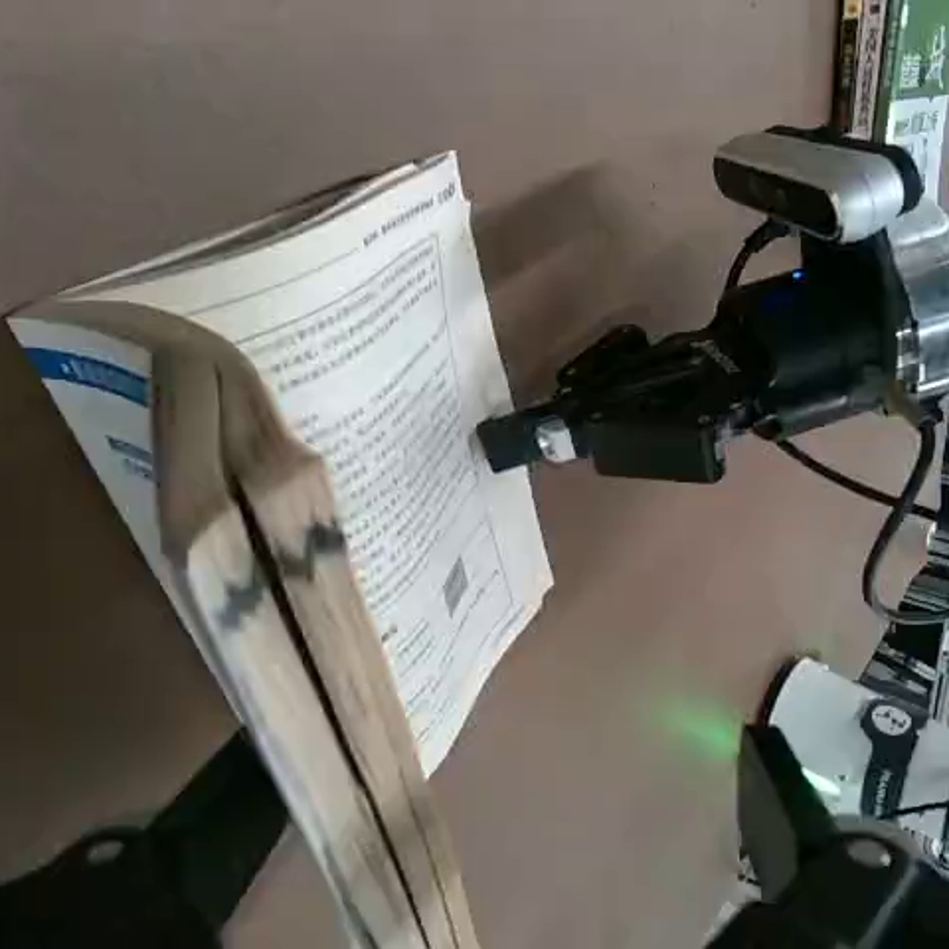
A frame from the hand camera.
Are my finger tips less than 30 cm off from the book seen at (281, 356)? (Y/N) Y
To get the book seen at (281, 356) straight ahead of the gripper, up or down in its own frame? up
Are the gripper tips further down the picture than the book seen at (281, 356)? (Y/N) Y
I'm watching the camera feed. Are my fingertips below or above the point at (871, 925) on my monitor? above
